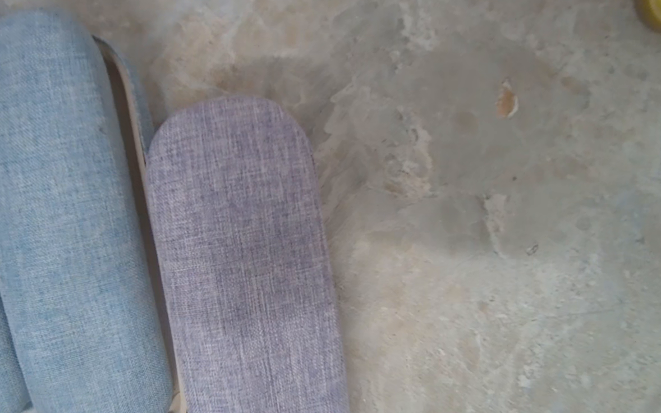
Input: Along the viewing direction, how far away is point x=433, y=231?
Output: 16.4 centimeters
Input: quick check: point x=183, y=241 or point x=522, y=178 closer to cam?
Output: point x=183, y=241
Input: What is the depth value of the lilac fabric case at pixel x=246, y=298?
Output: 12.5 centimeters
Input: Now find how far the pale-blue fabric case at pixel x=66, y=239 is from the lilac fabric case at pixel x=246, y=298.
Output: 6.6 centimeters
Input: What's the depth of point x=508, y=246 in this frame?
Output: 16.6 centimeters
